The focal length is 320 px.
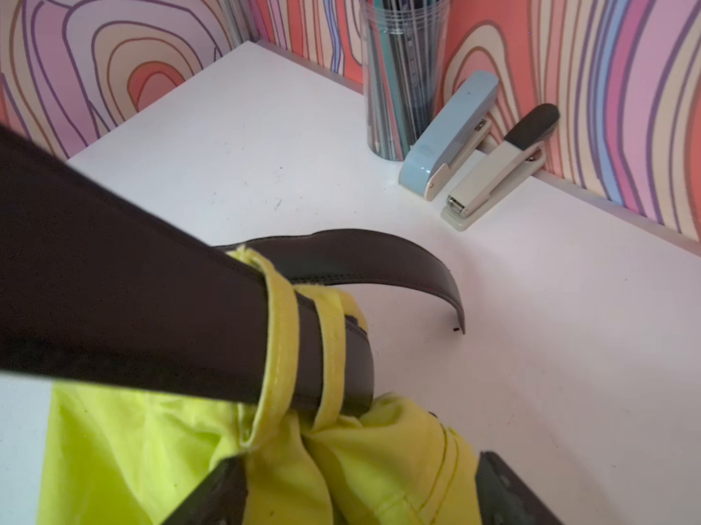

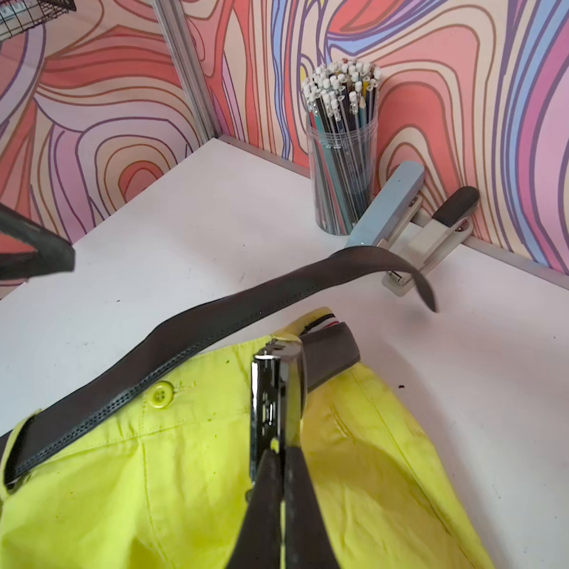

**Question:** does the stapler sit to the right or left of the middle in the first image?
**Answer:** right

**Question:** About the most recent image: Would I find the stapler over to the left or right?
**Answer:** right

